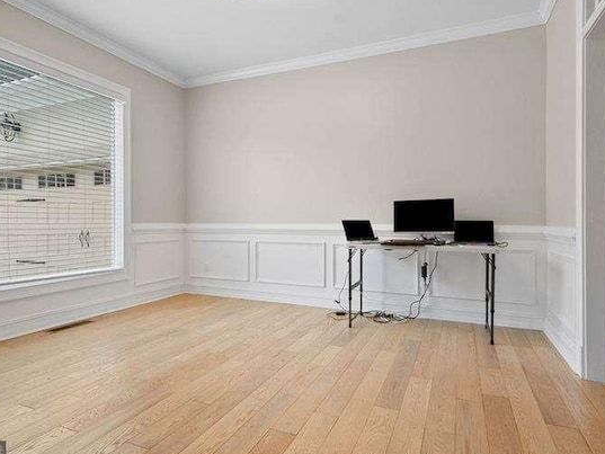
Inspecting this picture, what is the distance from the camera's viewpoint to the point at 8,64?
2968 millimetres

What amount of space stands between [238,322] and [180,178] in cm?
231

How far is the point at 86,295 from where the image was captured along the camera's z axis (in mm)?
3588

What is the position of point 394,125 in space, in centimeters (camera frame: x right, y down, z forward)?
(98, -108, 378)

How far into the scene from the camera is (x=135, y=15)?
10.7 ft

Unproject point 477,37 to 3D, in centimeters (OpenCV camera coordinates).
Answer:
(169, -184, 347)

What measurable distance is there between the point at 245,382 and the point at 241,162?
2.97 metres

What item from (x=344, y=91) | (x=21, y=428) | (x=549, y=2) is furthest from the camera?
(x=344, y=91)

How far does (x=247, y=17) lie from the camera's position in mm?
3313

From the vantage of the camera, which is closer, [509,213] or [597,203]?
[597,203]

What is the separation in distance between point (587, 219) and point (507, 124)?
1.48 m

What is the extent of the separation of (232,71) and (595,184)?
3.91 m

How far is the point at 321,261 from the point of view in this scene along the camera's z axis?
4.08 metres

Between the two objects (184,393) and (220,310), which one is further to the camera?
(220,310)

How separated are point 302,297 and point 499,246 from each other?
2.11 meters

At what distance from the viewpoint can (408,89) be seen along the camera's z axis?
3732mm

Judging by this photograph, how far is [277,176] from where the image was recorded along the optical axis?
14.2ft

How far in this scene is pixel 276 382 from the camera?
218 centimetres

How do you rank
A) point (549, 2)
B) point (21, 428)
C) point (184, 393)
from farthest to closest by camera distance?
point (549, 2) > point (184, 393) > point (21, 428)

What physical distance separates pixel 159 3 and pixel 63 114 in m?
1.41

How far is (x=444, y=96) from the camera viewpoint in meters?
3.59

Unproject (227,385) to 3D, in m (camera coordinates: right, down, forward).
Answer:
(-0.45, 0.95, 2.13)

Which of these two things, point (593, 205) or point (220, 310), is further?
point (220, 310)
